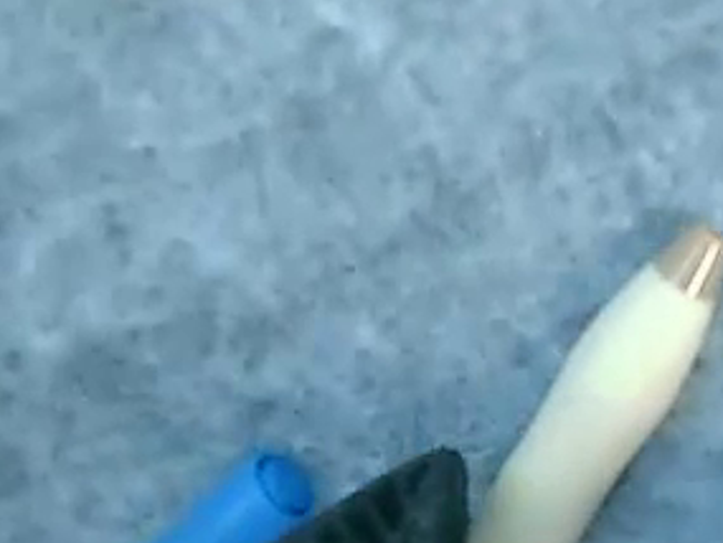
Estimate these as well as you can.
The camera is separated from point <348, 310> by 4.8 inches.
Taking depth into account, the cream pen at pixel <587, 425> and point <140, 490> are 2.1 inches apart.
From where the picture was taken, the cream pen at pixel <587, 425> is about 4.3 inches away.
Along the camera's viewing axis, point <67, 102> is 4.8 inches out.
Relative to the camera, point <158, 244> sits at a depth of 4.9 inches.
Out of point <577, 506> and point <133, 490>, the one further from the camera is point <133, 490>.
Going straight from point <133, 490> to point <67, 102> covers 1.8 inches.
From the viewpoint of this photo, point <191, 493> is 5.3 inches away.
